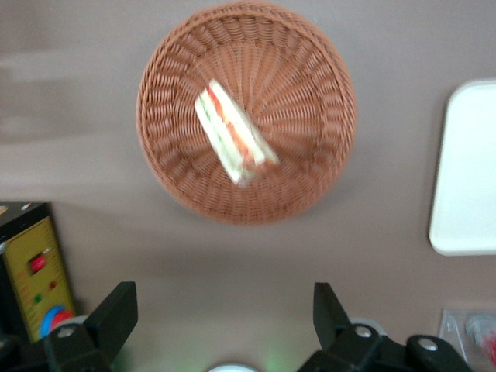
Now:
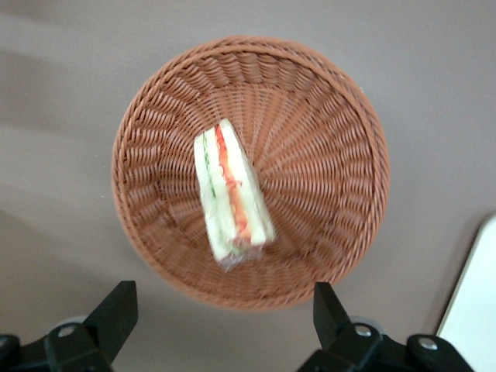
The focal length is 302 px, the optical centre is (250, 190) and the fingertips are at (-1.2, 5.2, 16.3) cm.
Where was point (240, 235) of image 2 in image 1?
[246, 159]
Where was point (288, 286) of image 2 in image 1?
[299, 193]
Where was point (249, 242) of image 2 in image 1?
[253, 163]
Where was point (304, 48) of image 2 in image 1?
[255, 2]
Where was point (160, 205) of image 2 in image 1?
[185, 163]
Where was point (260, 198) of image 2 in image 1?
[256, 133]
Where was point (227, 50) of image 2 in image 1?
[196, 24]
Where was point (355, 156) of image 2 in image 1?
[322, 77]
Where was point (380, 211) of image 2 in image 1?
[353, 114]
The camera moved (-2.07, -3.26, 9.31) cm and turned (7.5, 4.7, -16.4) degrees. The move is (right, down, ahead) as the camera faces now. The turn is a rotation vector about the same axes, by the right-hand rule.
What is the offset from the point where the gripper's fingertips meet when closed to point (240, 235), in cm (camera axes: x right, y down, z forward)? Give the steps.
Match in image 1: (246, 159)
Lens distortion: small
Without the rotation = (246, 159) rotated by (-7.5, -4.7, 16.4) degrees = (225, 195)
Shift in y = 195 − 235 = -40 px
Pixels from centre = 195 − 190 = 5 px
Depth = (focal length × move down − pixels from centre × move ahead) / shift = (302 × (-3.26) − 5 × 9.31) / (-40) = (-984.52 − 46.55) / (-40) = -1031.07 / (-40) = 25.8 cm
Right of the camera = (x − centre x) × depth / focal length = (240 − 250) × 25.8 / 302 = -0.9 cm
Down from the camera = (y − centre y) × depth / focal length = (235 − 190) × 25.8 / 302 = 3.8 cm
Offset = (right, down, depth) − fingertips = (-0.9, 3.8, 25.8) − (-1.2, 5.2, 16.3) = (0.3, -1.4, 9.5) cm
Between the fingers? no
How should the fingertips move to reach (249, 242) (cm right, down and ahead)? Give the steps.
Match in image 1: (253, 163)
Lens distortion: small
Without the rotation = (253, 163) rotated by (-7.5, -4.7, 16.4) degrees = (230, 200)
Shift in y = 200 − 242 = -42 px
Pixels from centre = 200 − 190 = 10 px
Depth = (focal length × move down − pixels from centre × move ahead) / shift = (302 × (-3.26) − 10 × 9.31) / (-42) = (-984.52 − 93.1) / (-42) = -1077.62 / (-42) = 25.7 cm
Right of the camera = (x − centre x) × depth / focal length = (249 − 250) × 25.7 / 302 = -0.1 cm
Down from the camera = (y − centre y) × depth / focal length = (242 − 190) × 25.7 / 302 = 4.4 cm
Offset = (right, down, depth) − fingertips = (-0.1, 4.4, 25.7) − (-1.2, 5.2, 16.3) = (1.1, -0.8, 9.4) cm
Between the fingers? no
